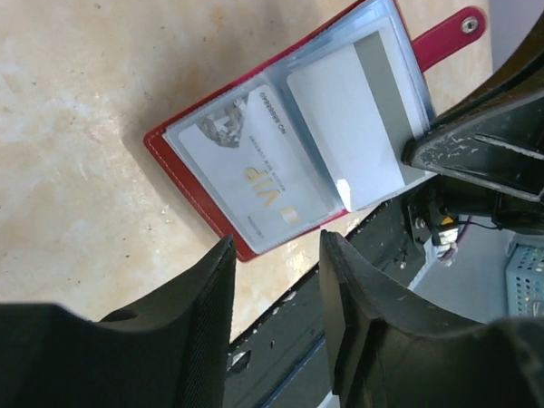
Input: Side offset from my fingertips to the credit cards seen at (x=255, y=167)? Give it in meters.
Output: Left: 0.015 meters.
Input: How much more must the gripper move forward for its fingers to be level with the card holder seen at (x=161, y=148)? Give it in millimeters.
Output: 71 millimeters.
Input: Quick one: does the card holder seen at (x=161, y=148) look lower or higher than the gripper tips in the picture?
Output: Higher.
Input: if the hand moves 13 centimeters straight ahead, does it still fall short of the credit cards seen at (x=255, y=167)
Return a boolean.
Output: False
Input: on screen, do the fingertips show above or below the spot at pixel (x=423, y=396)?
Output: Above.
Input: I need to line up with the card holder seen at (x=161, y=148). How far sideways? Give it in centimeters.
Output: Left: 6.5 centimeters.
